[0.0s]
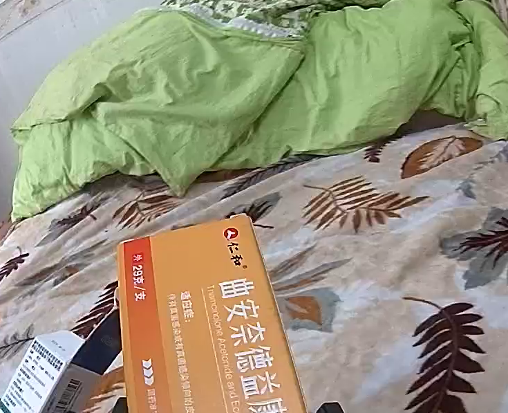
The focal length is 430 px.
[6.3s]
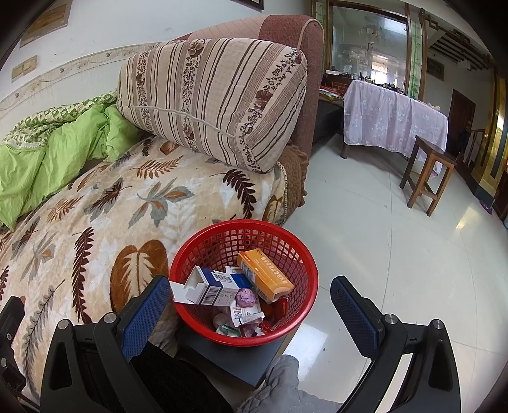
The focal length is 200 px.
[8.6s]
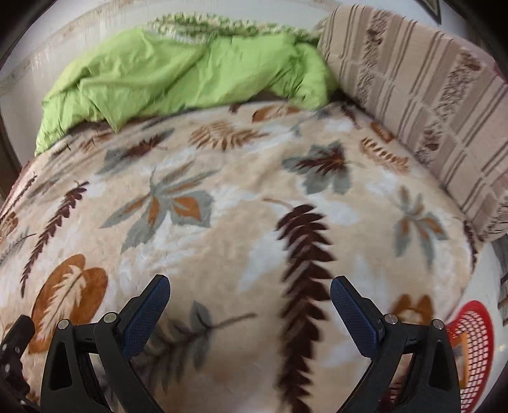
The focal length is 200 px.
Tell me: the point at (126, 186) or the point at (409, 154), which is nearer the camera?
point at (126, 186)

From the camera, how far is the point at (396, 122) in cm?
36.3

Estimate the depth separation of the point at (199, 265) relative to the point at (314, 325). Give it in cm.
3.9

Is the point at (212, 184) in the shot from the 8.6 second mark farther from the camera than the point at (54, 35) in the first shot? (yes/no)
No

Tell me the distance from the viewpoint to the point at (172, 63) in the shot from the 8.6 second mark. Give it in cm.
37.9

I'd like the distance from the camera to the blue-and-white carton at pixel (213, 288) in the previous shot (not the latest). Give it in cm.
24.9

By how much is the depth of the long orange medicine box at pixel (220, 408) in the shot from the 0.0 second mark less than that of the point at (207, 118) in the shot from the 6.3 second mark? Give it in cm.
33.5

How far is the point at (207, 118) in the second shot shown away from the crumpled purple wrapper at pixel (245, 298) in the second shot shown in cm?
41.2

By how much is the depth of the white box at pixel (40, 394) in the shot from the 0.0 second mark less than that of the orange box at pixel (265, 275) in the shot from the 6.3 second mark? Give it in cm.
13.7

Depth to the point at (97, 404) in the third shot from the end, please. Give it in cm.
33.1

